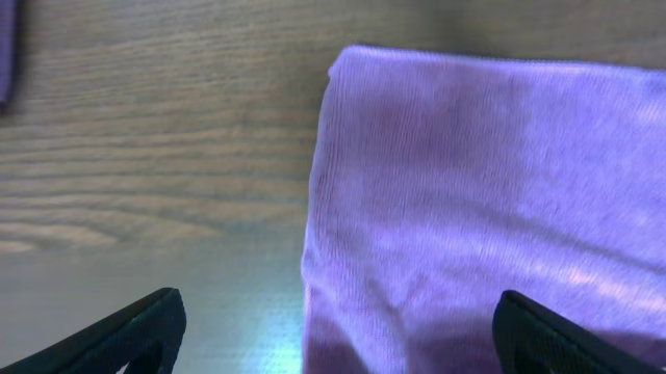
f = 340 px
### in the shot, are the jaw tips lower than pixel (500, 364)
No

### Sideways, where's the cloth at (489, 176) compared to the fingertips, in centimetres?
Right 9 centimetres

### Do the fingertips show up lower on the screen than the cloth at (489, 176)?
Yes

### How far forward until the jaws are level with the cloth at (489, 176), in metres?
0.11 metres

